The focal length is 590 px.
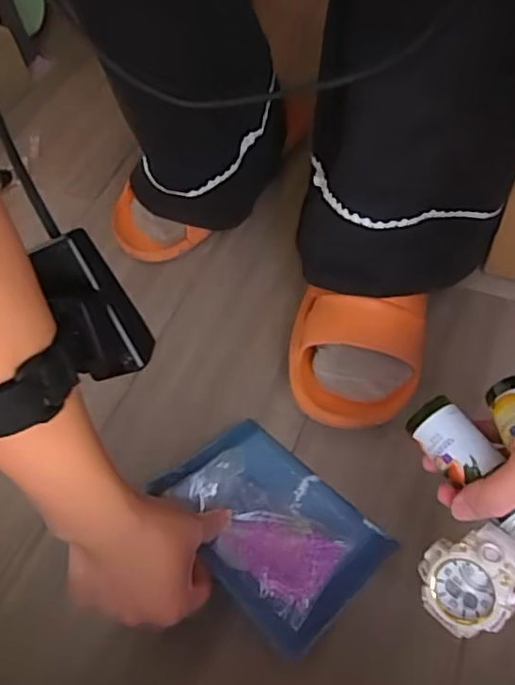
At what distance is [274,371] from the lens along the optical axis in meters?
0.495

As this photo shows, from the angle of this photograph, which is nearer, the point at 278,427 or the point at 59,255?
the point at 59,255

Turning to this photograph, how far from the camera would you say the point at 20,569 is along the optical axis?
16.24 inches

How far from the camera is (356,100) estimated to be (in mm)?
388

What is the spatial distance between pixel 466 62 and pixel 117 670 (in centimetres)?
42.8

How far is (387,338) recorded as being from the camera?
1.462 ft

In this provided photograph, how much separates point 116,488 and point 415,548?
226mm

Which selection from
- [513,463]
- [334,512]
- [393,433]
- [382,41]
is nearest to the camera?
[513,463]

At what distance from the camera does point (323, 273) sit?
0.440m

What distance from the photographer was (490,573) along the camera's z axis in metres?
0.270

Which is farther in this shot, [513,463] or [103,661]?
[103,661]

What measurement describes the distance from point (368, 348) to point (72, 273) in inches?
9.58

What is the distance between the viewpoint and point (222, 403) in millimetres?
477

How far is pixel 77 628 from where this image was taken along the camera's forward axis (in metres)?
0.390

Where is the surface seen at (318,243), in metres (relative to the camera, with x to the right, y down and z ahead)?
(0.045, -0.071, 0.439)

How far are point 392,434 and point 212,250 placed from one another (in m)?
0.249

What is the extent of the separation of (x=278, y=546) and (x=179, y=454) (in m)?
0.109

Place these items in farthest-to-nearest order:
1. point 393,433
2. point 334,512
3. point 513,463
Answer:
1. point 393,433
2. point 334,512
3. point 513,463

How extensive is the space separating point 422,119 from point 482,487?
0.223m

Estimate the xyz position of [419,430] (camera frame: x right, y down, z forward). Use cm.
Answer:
(8.4, 4.6, 30.4)

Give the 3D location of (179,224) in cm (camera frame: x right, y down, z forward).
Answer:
(-7.2, -10.8, 55.9)

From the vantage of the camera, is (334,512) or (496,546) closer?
(496,546)

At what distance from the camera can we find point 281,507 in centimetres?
40.8
